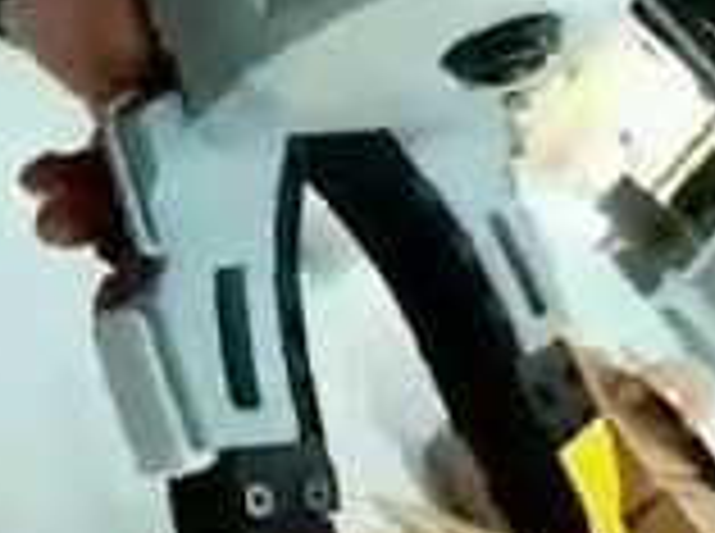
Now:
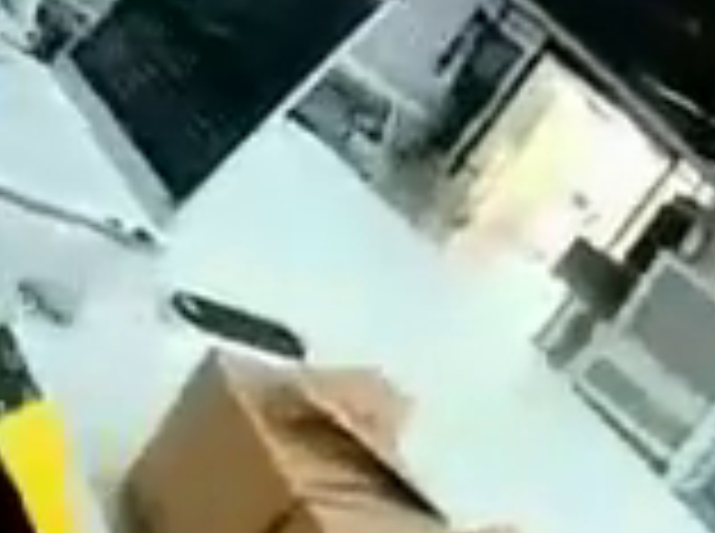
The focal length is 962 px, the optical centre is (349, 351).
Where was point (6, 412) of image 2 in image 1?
[575, 432]
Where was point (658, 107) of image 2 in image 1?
[713, 52]
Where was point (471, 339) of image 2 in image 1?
[604, 291]
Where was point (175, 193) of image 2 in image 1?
hidden
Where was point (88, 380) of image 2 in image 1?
[360, 338]
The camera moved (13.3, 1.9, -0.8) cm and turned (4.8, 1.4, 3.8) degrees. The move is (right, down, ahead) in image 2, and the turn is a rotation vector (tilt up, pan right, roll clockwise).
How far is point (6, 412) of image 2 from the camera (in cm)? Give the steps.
In image 1: (575, 432)
Lens distortion: too large to triangulate
Depth by eye ≈ 22.4 cm
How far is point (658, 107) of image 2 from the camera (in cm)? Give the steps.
In image 1: (713, 52)
Lens distortion: too large to triangulate
Depth by eye ≈ 506.5 cm
